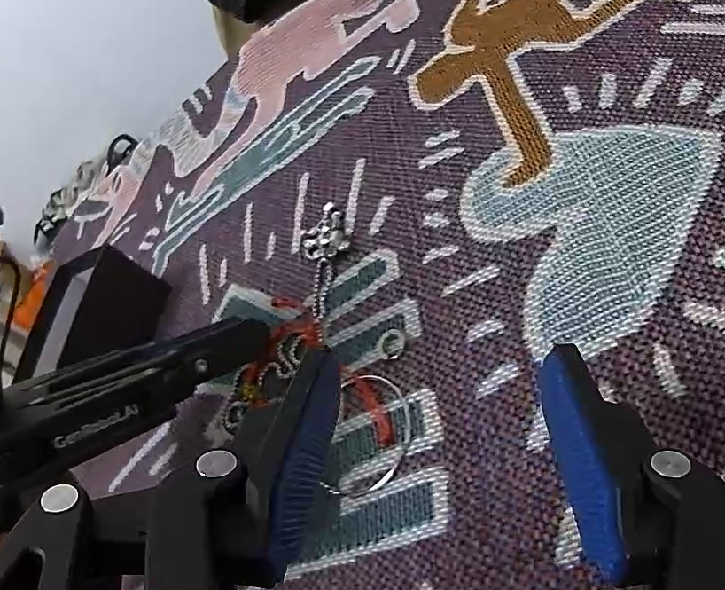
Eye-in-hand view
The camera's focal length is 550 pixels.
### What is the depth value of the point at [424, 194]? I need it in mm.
~255mm

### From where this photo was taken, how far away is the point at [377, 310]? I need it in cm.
~23.7cm

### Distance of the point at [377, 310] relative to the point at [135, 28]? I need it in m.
~1.761m

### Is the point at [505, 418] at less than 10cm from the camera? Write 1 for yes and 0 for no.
0

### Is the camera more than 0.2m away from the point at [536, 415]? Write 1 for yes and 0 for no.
0

